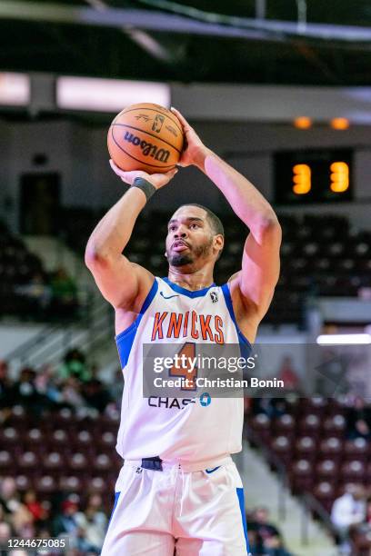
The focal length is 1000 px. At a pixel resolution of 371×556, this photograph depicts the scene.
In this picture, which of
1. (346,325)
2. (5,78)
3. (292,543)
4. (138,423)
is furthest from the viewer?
(346,325)

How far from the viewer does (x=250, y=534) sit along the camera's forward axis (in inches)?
392

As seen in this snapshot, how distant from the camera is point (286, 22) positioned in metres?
15.3

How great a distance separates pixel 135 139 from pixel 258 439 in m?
9.24

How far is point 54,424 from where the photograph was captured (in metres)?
12.8

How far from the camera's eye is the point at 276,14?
1530 centimetres

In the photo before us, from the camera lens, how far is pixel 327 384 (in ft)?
39.3

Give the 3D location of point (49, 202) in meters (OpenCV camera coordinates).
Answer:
(-2.75, -1.54, 20.30)

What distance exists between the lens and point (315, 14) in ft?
49.1

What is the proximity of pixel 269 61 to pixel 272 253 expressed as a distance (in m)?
15.2

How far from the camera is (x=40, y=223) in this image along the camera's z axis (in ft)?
66.7

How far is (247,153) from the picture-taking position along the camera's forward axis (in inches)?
805

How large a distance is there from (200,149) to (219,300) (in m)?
0.62

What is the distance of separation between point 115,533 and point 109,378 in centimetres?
1228

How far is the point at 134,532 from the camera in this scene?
353 cm

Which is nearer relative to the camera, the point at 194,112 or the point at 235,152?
the point at 194,112

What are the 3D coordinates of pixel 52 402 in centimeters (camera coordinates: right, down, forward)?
(-176, 165, 1322)

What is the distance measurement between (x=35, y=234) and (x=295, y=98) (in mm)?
6980

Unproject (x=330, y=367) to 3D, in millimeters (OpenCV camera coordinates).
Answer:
(1346, 831, 9312)

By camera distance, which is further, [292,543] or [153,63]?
[153,63]

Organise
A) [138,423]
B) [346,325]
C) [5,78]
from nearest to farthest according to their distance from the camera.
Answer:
[138,423] → [5,78] → [346,325]

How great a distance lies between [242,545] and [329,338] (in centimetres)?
669

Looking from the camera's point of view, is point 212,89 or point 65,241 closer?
point 212,89
